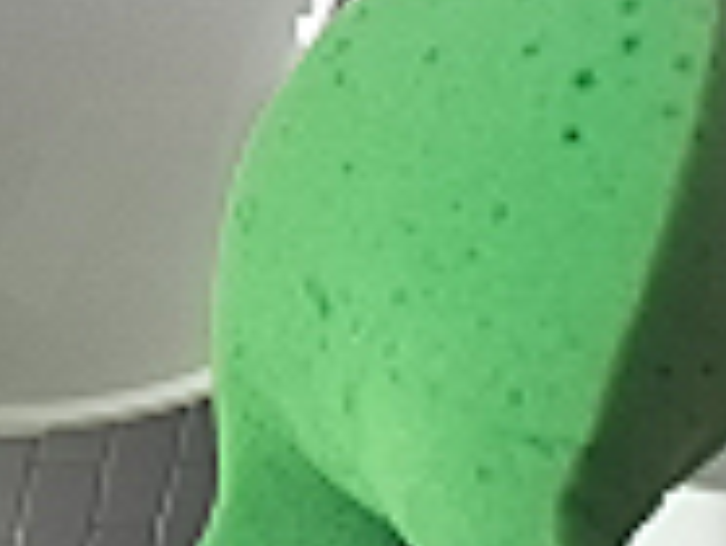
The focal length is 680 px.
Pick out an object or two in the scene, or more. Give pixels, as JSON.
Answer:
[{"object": "sponge", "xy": [534, 261]}]

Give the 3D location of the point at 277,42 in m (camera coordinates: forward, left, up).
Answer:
(0.450, 0.057, 0.153)

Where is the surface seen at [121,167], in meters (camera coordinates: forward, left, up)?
(0.459, 0.165, 0.072)

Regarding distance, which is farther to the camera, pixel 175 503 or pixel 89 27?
pixel 175 503

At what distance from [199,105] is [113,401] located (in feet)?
0.665

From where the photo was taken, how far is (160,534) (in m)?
0.817

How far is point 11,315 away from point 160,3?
0.730 feet

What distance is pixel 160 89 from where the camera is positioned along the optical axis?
0.457 m

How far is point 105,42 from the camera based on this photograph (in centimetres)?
44.4

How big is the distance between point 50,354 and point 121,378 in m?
0.045

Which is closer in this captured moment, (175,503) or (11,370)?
(11,370)

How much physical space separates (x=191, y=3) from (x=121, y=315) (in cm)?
21.1

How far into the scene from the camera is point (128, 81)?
1.488 feet

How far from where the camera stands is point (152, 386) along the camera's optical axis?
438mm

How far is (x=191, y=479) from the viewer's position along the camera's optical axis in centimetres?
82.1

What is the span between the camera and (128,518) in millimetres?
790

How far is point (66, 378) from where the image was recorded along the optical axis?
1.376 feet

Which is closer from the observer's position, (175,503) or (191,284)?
(191,284)
